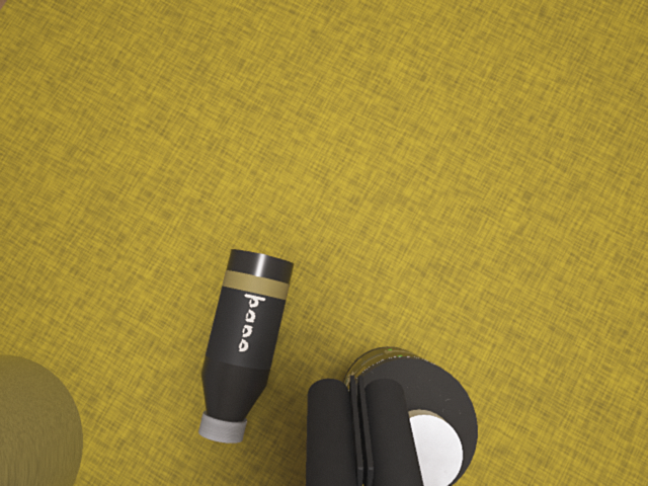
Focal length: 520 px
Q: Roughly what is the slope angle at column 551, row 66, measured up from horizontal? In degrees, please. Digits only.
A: 0
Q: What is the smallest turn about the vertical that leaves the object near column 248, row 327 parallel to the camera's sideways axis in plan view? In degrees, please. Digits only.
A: 78
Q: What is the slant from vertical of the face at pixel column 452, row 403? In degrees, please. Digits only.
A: 33
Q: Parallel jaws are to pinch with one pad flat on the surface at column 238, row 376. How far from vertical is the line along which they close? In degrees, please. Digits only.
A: 16
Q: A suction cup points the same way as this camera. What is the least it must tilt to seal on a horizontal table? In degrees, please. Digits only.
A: 8
